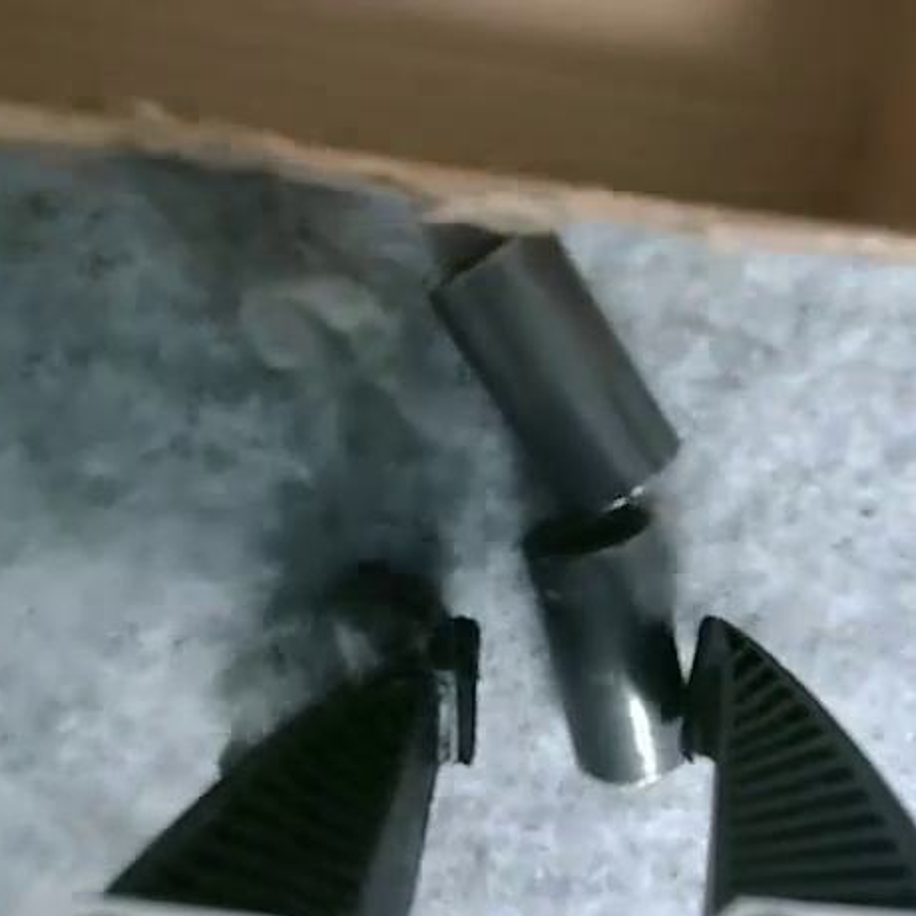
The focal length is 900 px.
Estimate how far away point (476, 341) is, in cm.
11.0
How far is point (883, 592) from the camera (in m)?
0.133
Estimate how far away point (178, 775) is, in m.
0.134
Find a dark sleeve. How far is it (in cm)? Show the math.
Position in the image: (602, 668)
Opposite edges: (588, 519), (652, 782)
Apparent span = sqrt((652 - 588)**2 + (782 - 519)**2) = 271 px
True span ~ 3.8 cm
Depth = focal length * true span / apparent span = 900 * 3.8 / 271 = 12.6 cm
